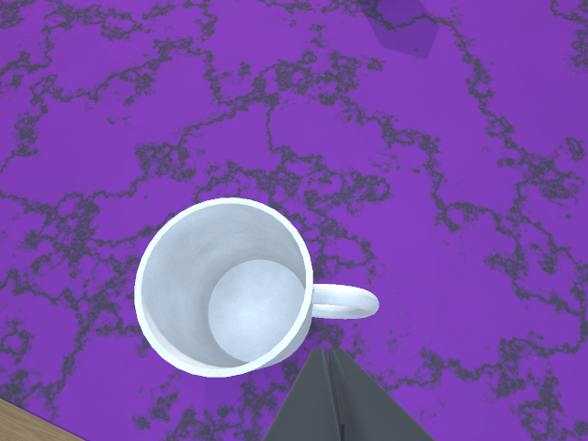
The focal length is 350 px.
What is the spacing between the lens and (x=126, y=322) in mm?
263

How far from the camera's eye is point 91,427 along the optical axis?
239 mm

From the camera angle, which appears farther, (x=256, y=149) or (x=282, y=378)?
(x=256, y=149)

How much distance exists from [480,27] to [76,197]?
410mm

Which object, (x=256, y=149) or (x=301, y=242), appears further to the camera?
(x=256, y=149)

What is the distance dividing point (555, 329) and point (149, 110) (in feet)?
1.231

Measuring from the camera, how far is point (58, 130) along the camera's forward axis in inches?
12.90

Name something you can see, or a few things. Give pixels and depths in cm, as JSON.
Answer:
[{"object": "mug", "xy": [233, 289], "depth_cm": 26.4}]

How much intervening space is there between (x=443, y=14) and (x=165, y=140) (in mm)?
301

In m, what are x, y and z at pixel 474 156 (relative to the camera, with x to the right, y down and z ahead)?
(0.152, -0.054, 0.298)

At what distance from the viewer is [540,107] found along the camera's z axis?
1.024 ft

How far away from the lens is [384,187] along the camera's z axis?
11.49 inches

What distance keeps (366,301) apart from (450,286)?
12.1cm

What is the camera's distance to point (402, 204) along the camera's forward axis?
0.938 feet

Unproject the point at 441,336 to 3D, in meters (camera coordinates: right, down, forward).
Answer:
(0.104, 0.082, 0.249)

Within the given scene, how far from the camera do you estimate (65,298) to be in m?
0.272

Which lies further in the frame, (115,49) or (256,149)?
(115,49)

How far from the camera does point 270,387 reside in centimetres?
24.3
